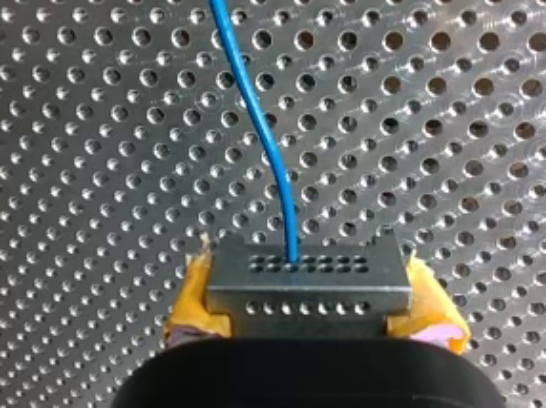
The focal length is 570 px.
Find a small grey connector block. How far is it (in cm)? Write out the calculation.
Location: (329, 296)
Opposite edges: (209, 285), (409, 285)
Apparent span = 409 − 209 = 200 px
Physical span ≈ 4.0 cm
Depth = focal length × physical span / apparent span = 570 × 4.0 / 200 = 11.4 cm
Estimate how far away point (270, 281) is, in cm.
11.7
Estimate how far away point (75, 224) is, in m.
0.343
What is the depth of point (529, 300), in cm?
30.5
